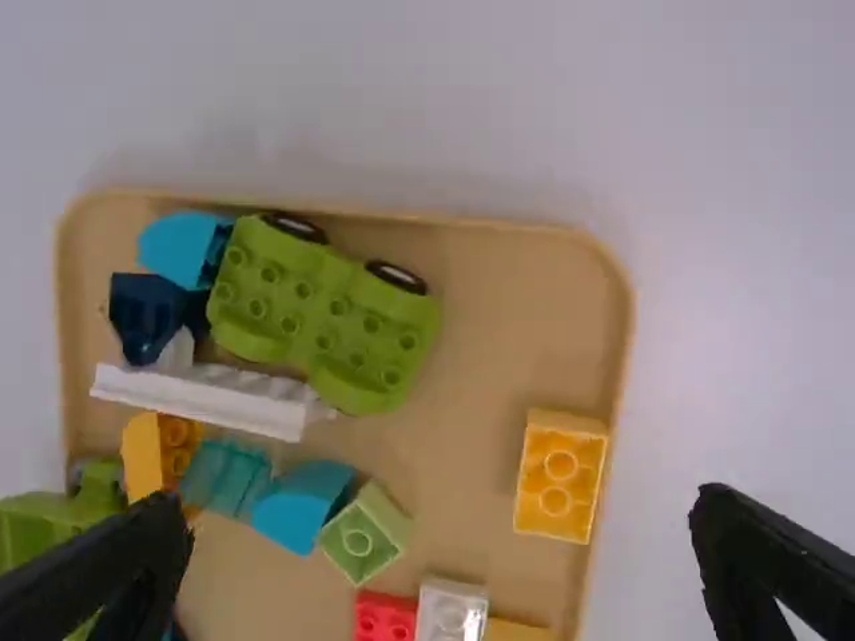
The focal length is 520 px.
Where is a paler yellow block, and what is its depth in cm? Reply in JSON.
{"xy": [158, 441], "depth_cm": 23.4}
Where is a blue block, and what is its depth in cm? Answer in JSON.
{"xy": [313, 490], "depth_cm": 23.2}
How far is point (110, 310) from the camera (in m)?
0.225
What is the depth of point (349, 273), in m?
0.209
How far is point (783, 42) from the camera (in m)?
0.190
